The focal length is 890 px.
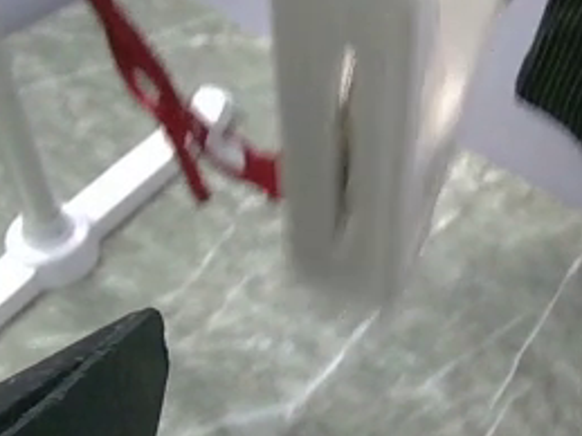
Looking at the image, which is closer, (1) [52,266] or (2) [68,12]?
(1) [52,266]

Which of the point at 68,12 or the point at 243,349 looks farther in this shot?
the point at 68,12

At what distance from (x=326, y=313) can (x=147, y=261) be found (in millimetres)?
136

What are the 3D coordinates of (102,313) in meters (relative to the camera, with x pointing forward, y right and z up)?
(0.608, -0.124, -0.064)

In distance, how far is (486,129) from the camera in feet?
2.220

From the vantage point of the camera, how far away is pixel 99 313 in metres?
0.608

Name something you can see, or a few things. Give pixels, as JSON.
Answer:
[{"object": "clip", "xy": [371, 95]}]

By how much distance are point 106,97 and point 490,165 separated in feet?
1.076

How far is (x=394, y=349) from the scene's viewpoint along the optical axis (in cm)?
56.9

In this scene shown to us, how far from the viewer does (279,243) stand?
2.101ft

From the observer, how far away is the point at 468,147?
69.5cm

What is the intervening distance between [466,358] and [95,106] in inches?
15.26

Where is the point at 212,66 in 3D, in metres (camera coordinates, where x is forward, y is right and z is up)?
(0.794, -0.067, 0.133)

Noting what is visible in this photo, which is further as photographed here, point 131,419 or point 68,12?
point 68,12

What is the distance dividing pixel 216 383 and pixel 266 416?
41mm

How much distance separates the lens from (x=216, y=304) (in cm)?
60.7

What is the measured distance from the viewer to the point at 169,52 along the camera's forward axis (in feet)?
2.661

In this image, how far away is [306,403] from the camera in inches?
21.50
